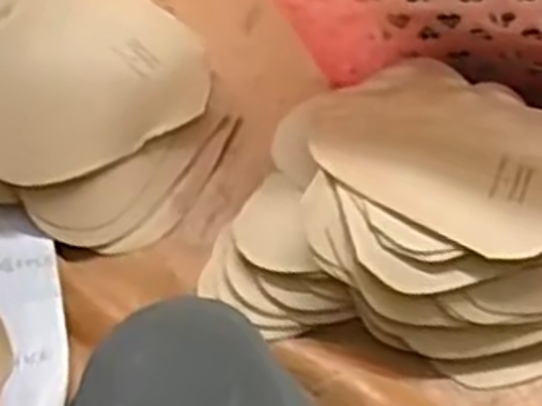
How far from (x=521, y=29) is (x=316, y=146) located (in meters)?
0.122

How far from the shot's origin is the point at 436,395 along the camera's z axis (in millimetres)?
463

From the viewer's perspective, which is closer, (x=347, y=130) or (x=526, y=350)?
(x=526, y=350)

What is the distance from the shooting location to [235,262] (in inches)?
20.29

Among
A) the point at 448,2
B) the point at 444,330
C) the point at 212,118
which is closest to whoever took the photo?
the point at 444,330

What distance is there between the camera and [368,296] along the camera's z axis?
472 mm

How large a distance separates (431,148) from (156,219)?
152 mm

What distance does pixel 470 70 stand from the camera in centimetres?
55.3

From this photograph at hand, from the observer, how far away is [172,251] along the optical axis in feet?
1.778

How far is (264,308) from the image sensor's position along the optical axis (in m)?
0.499

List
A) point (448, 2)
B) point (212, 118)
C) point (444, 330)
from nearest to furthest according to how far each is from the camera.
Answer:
1. point (444, 330)
2. point (448, 2)
3. point (212, 118)

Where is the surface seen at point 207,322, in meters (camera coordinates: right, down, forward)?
(-0.027, 0.053, 0.459)

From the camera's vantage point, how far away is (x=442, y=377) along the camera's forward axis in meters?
0.469

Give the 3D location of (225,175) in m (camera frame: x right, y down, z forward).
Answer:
(-0.025, -0.015, 0.575)

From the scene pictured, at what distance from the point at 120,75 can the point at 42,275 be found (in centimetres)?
11.8

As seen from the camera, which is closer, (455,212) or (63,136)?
(455,212)

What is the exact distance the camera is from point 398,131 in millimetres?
518

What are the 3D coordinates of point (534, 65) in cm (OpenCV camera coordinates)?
(14.1, -7.4, 54.1)

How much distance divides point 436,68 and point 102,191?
19.0cm

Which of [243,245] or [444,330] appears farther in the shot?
[243,245]

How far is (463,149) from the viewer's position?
0.505 metres

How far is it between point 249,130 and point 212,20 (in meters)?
0.106

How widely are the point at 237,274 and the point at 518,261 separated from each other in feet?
0.453
